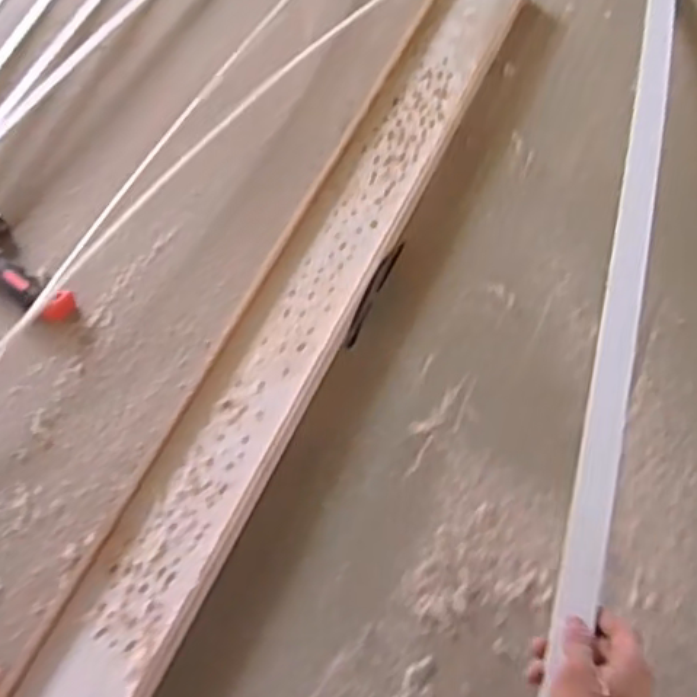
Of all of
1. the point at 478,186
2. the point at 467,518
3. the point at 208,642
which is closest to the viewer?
the point at 208,642

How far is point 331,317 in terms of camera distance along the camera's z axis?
0.879 meters

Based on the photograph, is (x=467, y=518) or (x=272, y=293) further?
(x=272, y=293)

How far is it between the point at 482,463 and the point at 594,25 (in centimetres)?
68.0

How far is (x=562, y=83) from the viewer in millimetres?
1124

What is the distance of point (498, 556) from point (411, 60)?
656 mm

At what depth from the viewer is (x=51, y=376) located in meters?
0.833

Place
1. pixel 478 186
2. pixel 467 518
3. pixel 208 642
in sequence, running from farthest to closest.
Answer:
pixel 478 186, pixel 467 518, pixel 208 642

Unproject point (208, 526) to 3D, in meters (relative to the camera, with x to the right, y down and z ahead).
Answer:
(-0.130, 0.165, 0.740)

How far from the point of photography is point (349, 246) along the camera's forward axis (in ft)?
3.057

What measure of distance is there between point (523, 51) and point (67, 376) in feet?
2.405

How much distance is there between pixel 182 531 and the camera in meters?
0.737

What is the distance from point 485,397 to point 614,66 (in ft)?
1.782

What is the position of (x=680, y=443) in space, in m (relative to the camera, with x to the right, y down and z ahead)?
(0.321, 0.097, 0.857)

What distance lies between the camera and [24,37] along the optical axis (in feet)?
3.559

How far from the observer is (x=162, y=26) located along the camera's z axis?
44.49 inches

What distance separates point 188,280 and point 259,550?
329 millimetres

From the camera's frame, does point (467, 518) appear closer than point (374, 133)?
Yes

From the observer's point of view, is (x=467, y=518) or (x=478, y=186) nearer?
(x=467, y=518)

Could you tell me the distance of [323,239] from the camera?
935 mm

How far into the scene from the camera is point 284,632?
2.331ft

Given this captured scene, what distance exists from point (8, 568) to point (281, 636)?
0.262 meters

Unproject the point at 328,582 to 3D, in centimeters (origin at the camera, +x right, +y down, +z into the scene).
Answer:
(-2.0, 21.6, 74.3)
